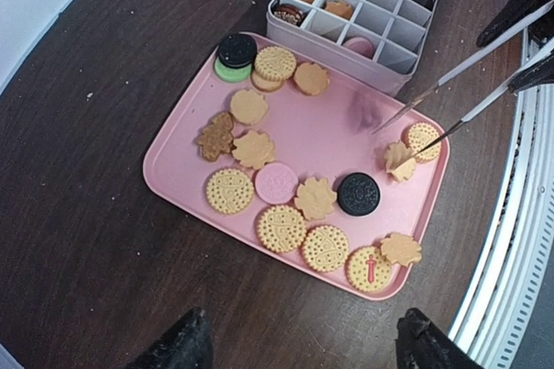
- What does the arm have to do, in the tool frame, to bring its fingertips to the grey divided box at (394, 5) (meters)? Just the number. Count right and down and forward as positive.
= [+0.119, -0.132, +0.356]
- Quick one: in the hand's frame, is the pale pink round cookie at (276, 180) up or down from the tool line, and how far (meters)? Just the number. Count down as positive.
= +0.056
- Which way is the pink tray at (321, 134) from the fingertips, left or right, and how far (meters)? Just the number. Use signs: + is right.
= +0.018
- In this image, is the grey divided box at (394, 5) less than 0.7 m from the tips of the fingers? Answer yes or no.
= Yes.
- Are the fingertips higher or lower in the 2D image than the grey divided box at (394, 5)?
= Lower.
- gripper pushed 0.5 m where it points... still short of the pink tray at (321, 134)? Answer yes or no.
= No.
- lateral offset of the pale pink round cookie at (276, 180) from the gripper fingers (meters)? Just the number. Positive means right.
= -0.029
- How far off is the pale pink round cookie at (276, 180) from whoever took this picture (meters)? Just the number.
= 0.315
